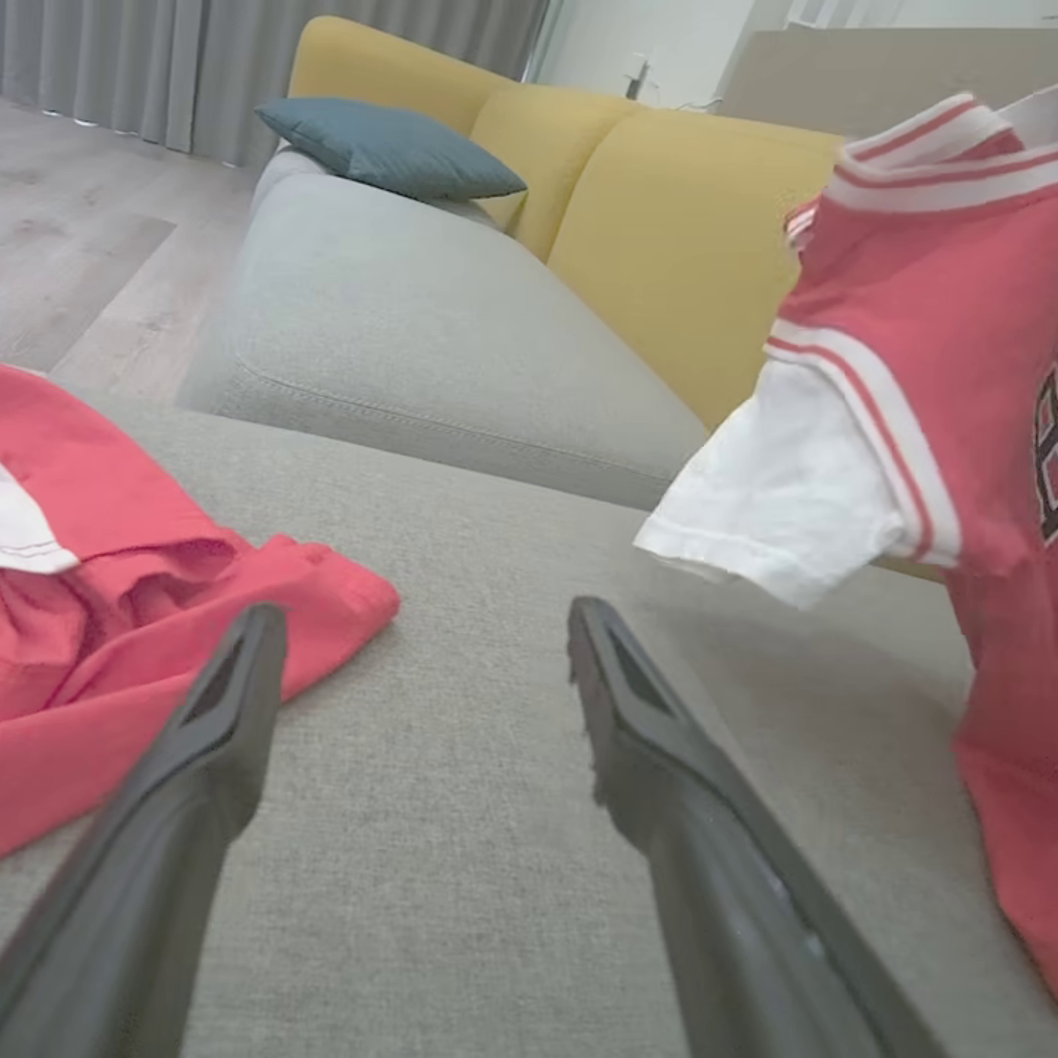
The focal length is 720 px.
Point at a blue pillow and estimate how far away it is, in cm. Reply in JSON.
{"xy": [393, 149], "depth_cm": 152.4}
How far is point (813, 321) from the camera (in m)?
0.304
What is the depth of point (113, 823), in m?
0.069
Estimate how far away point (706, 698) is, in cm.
30.4
